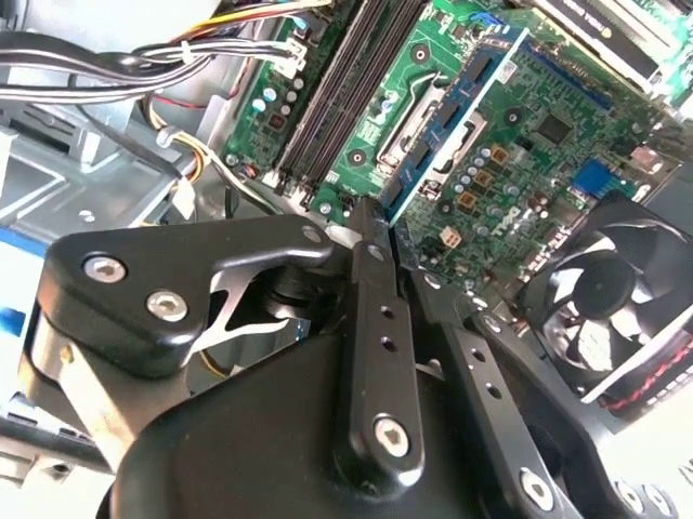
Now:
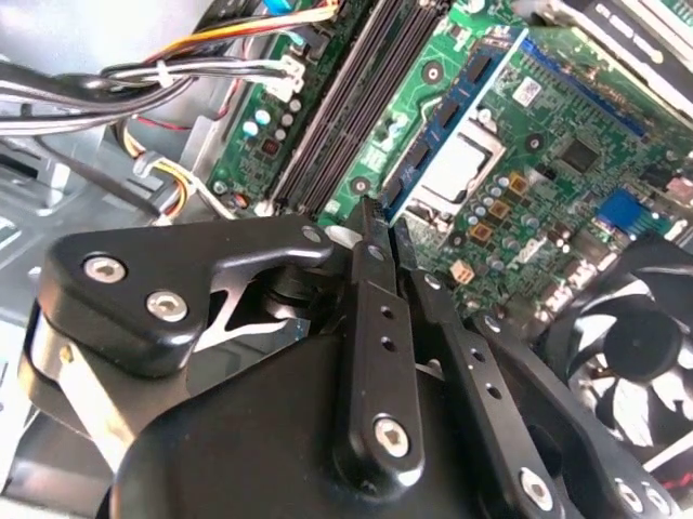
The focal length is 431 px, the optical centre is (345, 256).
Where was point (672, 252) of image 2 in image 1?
[632, 208]
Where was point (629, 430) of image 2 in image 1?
[591, 361]
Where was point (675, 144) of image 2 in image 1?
[634, 114]
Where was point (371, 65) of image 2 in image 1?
[365, 48]
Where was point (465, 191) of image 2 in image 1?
[451, 161]
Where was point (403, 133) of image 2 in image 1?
[394, 109]
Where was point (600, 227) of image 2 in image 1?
[576, 195]
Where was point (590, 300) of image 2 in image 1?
[564, 256]
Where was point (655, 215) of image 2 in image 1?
[623, 182]
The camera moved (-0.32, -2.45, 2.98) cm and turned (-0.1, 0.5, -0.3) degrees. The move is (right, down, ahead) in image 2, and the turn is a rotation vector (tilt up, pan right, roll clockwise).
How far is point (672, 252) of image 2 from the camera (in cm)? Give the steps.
In image 1: (632, 208)
Lens distortion: small
Without the rotation = (632, 208) rotated by (0.1, -0.5, 0.3) degrees = (627, 209)
Shift in x = 627 - 672 = -45 px
Pixels from centre = 627 - 345 = 282 px
Depth = (focal length * move right - pixels from centre * move ahead) / shift = (431 * (-0.32) - 282 * 2.98) / (-45) = (-137.92 - 840.36) / (-45) = -978.28 / (-45) = 21.7 cm
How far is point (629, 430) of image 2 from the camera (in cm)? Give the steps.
In image 1: (591, 361)
Lens distortion: small
Without the rotation = (591, 361) rotated by (0.1, -0.5, 0.3) degrees = (585, 361)
Shift in y = 361 - 430 = -69 px
Pixels from centre = 361 - 256 = 105 px
Depth = (focal length * move down - pixels from centre * move ahead) / shift = (431 * (-2.45) - 105 * 2.98) / (-69) = (-1055.95 - 312.9) / (-69) = -1368.85 / (-69) = 19.8 cm
